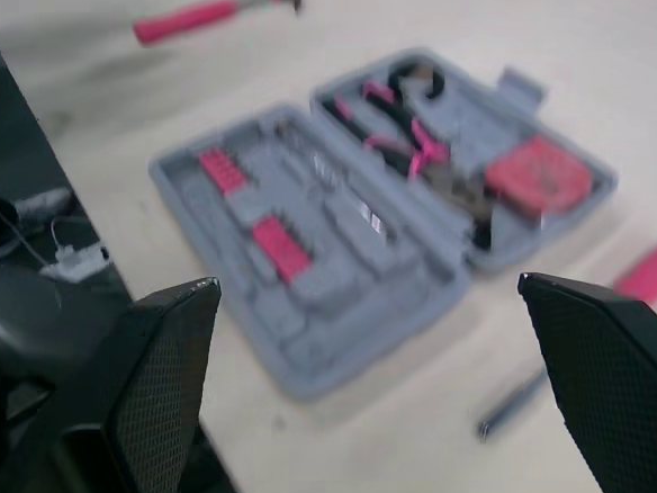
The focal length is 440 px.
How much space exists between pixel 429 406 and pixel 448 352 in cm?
3.2

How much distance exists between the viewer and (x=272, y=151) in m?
0.325

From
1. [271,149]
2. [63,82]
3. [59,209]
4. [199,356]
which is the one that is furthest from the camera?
[59,209]

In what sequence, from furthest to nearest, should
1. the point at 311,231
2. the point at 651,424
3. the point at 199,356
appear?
the point at 311,231 → the point at 199,356 → the point at 651,424

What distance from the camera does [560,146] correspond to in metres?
0.300

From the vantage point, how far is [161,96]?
15.17 inches

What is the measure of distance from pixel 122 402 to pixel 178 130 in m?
0.331

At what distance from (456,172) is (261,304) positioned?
154 mm

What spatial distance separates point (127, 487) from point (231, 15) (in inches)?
19.32

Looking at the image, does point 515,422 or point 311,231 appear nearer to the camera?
point 515,422

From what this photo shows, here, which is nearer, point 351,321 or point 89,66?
point 351,321

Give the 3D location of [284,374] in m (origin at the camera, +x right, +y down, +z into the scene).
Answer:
(-0.022, 0.063, 0.220)

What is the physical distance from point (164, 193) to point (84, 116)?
0.144 m

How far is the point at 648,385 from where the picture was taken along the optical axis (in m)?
0.062

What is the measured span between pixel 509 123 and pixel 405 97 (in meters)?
0.081

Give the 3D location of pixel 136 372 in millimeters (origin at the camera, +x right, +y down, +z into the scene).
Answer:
(-28, 18, 64)

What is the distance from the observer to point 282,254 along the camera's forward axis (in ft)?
0.847

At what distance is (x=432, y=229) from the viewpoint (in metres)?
0.267

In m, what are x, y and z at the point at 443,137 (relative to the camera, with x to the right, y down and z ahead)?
(0.083, -0.079, 0.321)

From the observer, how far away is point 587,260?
0.889 feet

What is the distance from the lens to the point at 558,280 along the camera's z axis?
0.293 feet

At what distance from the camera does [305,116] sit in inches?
13.05

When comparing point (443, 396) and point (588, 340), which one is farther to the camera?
point (443, 396)
